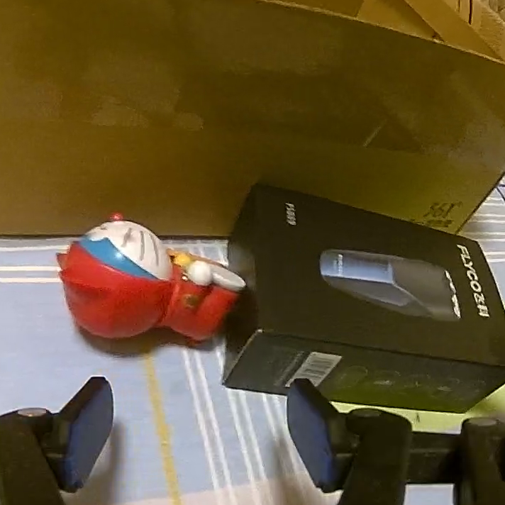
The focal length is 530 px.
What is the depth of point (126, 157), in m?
0.20
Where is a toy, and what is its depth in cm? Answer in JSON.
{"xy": [123, 283], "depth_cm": 18.3}
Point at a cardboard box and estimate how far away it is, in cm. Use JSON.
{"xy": [151, 43], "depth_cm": 16.3}
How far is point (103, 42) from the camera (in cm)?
15.9
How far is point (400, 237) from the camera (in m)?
0.23
